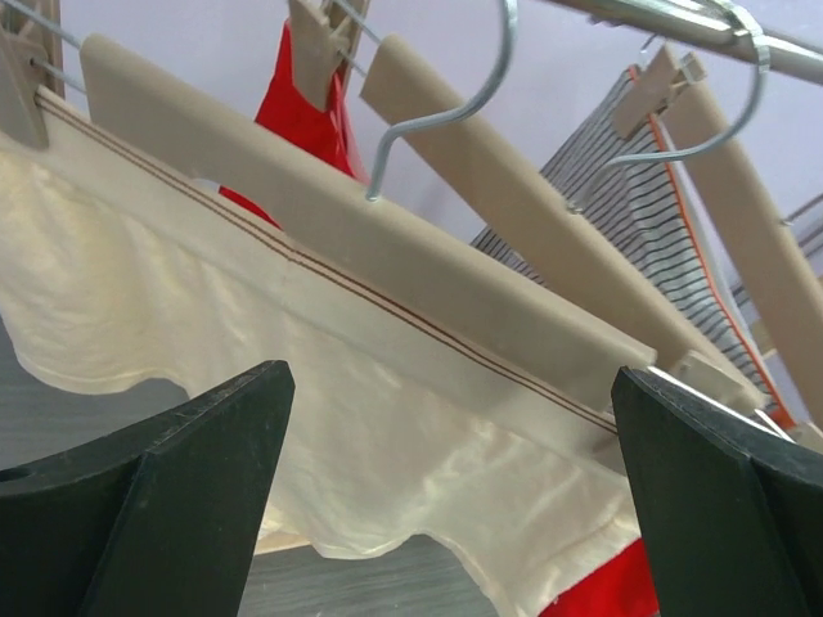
Q: Quick check: is the end effector to the right of the red underwear at 306,122?
A: Yes
Q: On the screen, to get to the striped underwear at 647,244, which vertical direction does the metal rail at 814,58 need to take?
A: Down
Q: Relative to the red underwear at 306,122, is the striped underwear at 647,244 up or down in the image?
A: Down
Q: Would the striped underwear at 647,244 have to shift to the right or to the left to be centred horizontally in the shot?
A: Left
Q: In the picture, is the red underwear at 306,122 further left or further right than the metal rail at 814,58?
A: Left
